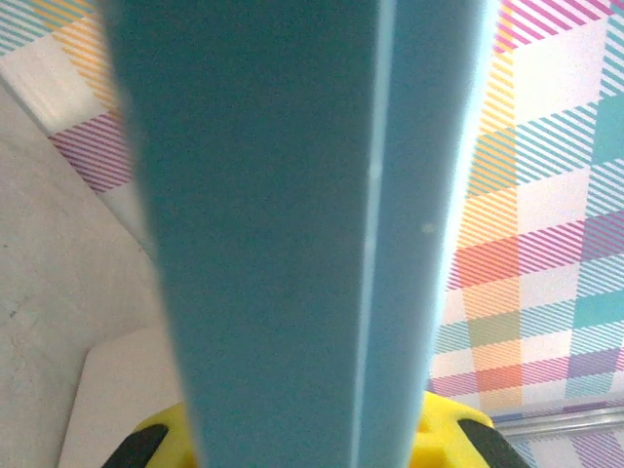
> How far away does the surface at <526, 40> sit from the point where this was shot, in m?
0.381 m
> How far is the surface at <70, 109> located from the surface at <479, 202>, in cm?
51.5 cm
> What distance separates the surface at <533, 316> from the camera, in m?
0.658 m
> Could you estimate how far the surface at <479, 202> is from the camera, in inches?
20.0 in
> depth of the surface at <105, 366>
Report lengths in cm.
38.6 cm
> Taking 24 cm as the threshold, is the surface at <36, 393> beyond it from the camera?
yes
